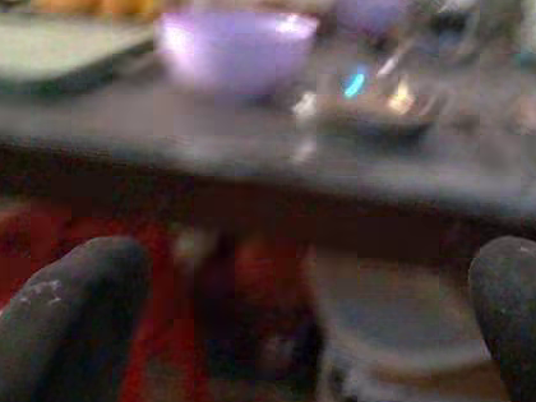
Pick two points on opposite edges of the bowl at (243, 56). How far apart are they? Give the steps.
Physical size ≈ 12.6 cm
Edge pixels: (162, 56), (308, 56)
Apparent size = 308 - 162 = 146 px
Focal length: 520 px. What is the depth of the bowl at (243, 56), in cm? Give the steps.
Distance = focal length · physical size / apparent size = 520 · 12.6 / 146 = 44.9 cm
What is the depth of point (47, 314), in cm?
6.8
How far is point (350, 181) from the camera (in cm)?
34.7
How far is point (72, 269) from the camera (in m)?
0.077
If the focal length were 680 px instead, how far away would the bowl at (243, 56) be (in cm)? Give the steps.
Distance = focal length · physical size / apparent size = 680 · 12.6 / 146 = 58.7 cm
